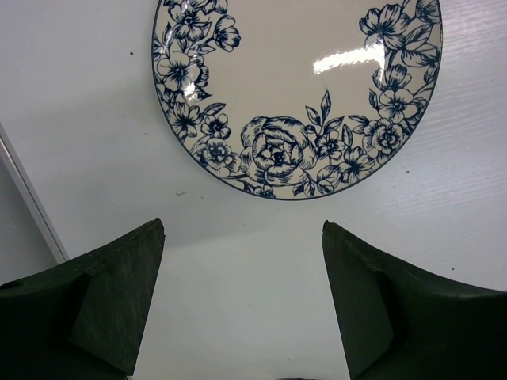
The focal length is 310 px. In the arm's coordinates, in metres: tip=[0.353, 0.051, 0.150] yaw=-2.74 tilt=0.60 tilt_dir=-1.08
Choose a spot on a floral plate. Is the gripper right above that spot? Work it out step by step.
Floral plate: at (293, 95)
Going straight down, the gripper lands at: (256, 172)
Offset right in the picture: about 0.031 m
Offset up in the picture: about 0.064 m
Picture right, in the arm's axes = (cos(yaw), sin(yaw)) = (cos(-2.74), sin(-2.74)) = (-0.920, -0.391)
Picture up, in the arm's axes = (-sin(yaw), cos(yaw)) = (0.391, -0.920)
Move = offset right * picture right + offset up * picture up = 0.031 * (-0.920, -0.391) + 0.064 * (0.391, -0.920) = (-0.003, -0.071) m
Goal = tip + move = (0.353, 0.051) + (-0.003, -0.071) = (0.350, -0.020) m
Length of the move = sqrt((-0.003)^2 + (-0.071)^2) = 0.071 m
Lined up (within 0.02 m)? 0.071 >= 0.02, so no
